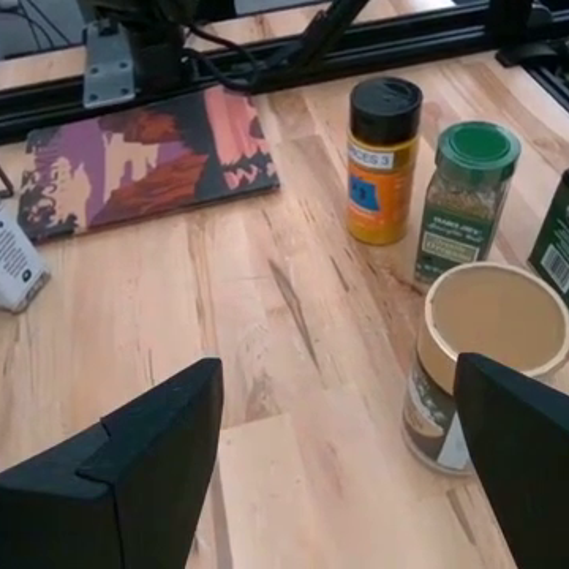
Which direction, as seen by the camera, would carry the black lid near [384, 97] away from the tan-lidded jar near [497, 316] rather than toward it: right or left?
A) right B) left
B) left
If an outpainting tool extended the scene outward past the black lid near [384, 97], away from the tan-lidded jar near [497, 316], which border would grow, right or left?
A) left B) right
A) left
